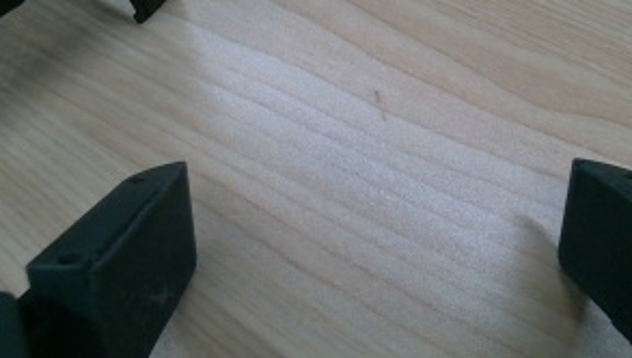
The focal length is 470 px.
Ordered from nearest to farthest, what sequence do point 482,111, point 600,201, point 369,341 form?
point 600,201 < point 369,341 < point 482,111

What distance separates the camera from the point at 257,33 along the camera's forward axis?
5.29 inches

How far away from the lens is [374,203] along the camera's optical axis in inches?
4.36

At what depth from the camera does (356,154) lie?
0.12 m

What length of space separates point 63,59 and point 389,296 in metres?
0.11

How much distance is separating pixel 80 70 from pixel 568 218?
0.13 m

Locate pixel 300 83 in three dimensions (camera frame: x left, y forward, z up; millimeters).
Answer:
(4, 126, 26)

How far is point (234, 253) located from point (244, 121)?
3.5cm

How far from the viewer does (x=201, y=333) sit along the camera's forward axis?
101 millimetres

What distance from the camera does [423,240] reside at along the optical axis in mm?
107

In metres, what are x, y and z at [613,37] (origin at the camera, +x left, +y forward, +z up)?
(-0.086, 0.129, 0.041)

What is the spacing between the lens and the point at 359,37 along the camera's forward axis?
0.13 m

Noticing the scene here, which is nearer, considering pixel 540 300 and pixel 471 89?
pixel 540 300

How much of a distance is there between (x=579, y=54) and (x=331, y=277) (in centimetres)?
9.3

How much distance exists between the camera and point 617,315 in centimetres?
7.6

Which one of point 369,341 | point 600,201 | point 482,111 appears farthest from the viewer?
point 482,111

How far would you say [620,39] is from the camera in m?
0.13

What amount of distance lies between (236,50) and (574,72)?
0.09 meters

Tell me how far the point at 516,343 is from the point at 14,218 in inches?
4.56

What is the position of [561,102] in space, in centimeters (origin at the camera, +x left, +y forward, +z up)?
(-6.5, 12.0, 2.0)

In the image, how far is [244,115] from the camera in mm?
123

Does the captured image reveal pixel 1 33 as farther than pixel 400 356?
Yes

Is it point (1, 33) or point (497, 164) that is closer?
point (497, 164)
